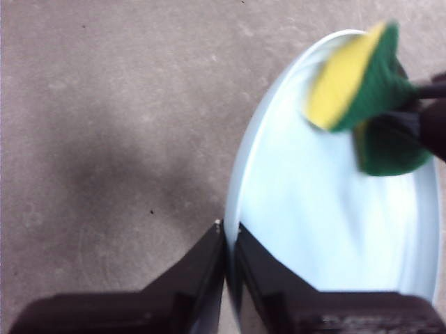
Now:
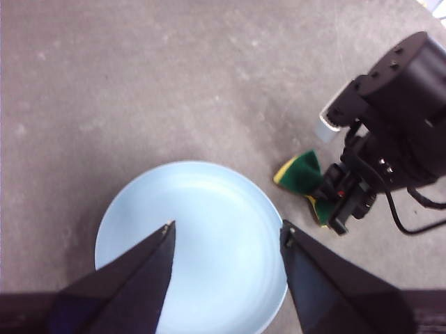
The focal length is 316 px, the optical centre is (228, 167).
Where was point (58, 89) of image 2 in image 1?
[25, 38]
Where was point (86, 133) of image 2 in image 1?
[56, 92]
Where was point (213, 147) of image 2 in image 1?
[206, 115]
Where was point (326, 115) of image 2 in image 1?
moved
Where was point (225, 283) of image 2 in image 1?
hidden
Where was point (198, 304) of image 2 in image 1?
hidden
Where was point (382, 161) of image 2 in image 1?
moved
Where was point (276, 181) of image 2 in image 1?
hidden
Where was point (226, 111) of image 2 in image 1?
[223, 73]
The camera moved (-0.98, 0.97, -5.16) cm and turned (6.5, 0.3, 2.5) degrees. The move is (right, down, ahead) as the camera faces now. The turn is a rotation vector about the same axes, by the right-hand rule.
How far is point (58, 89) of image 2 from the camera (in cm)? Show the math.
Same point in image 1: (25, 38)
Lens distortion: small
With the camera's turn undone = (25, 38) rotated by (-6.5, -0.3, -2.5) degrees = (26, 86)
Disparity in x = 26 - 58 = -32 px
Pixels from centre = 26 - 228 = -202 px
Depth = (focal length * move right - pixels from centre * move ahead) / disparity = (316 * (-0.98) - (-202) * (-5.16)) / (-32) = (-309.68 - 1042.32) / (-32) = -1352 / (-32) = 42.2 cm
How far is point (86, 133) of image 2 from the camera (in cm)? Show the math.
Same point in image 1: (56, 92)
Lens distortion: small
With the camera's turn undone = (56, 92) rotated by (-6.5, -0.3, -2.5) degrees = (55, 136)
Disparity in x = 55 - 86 = -31 px
Pixels from centre = 55 - 228 = -173 px
Depth = (focal length * move right - pixels from centre * move ahead) / disparity = (316 * (-0.98) - (-173) * (-5.16)) / (-31) = (-309.68 - 892.68) / (-31) = -1202.36 / (-31) = 38.8 cm
